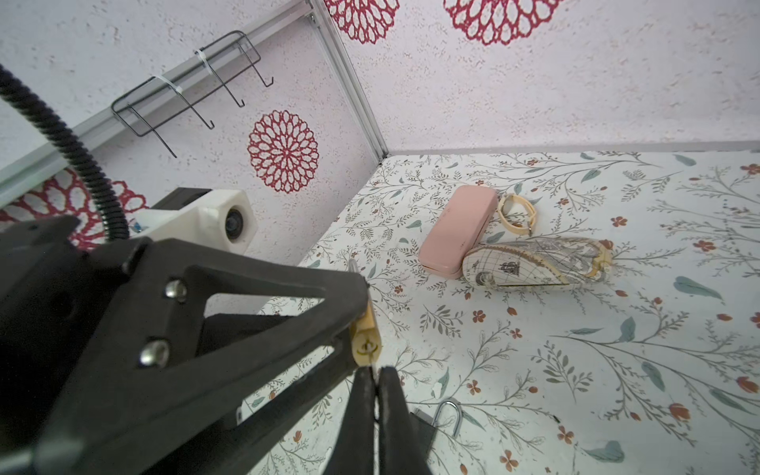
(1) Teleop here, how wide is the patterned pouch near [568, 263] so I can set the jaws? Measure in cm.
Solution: 6.0
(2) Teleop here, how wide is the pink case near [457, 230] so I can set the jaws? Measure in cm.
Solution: 7.0
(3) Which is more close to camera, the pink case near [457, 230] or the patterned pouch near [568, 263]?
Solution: patterned pouch
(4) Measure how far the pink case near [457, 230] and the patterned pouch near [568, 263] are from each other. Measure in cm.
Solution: 14.7
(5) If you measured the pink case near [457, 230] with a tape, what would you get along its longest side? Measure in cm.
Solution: 16.5
